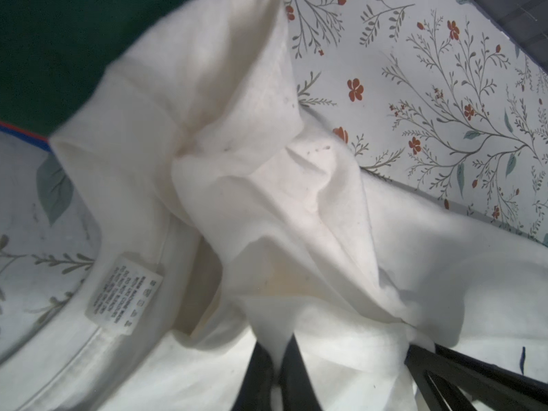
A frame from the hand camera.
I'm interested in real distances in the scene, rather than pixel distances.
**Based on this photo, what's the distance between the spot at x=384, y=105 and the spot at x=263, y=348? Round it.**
19cm

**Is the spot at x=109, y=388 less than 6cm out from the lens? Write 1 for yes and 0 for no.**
0

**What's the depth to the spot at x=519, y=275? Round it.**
25cm

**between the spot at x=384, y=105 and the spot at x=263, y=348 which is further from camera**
The spot at x=384, y=105

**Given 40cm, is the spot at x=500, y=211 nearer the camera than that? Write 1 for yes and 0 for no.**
1

